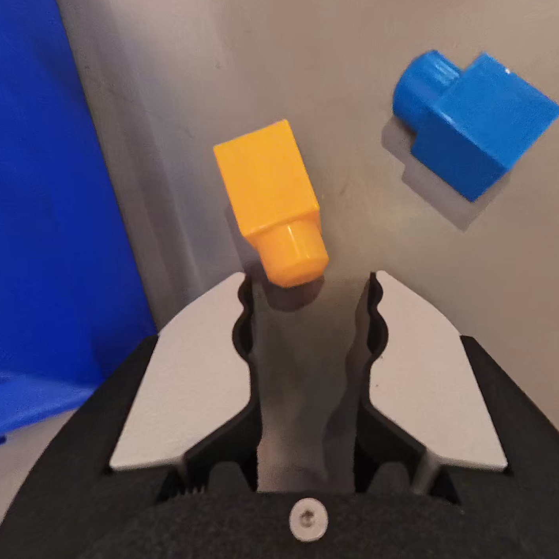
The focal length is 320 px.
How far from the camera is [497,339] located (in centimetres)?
12.9

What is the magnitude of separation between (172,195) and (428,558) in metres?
0.166

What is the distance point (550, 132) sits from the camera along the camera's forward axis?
0.458ft

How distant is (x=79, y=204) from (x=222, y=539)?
4.82 inches

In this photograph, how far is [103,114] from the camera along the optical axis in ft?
0.592

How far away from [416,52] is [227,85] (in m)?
0.095

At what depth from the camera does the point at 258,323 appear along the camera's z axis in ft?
0.487

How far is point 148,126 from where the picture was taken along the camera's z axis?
0.574 feet

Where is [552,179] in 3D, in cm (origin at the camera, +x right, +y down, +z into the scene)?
(12.6, -4.6, 13.6)

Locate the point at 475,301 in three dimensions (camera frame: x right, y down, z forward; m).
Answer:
(0.089, 0.011, 0.133)

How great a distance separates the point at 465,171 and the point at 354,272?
0.062 metres

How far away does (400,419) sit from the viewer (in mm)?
64

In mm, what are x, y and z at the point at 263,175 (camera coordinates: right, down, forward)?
(-5, -38, 125)

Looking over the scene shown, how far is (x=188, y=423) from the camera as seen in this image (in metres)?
0.068

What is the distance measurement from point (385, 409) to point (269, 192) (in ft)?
0.289

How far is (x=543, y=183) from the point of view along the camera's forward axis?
13.6cm

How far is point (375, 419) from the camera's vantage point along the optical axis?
0.065 metres

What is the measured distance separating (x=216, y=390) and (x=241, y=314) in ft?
0.098
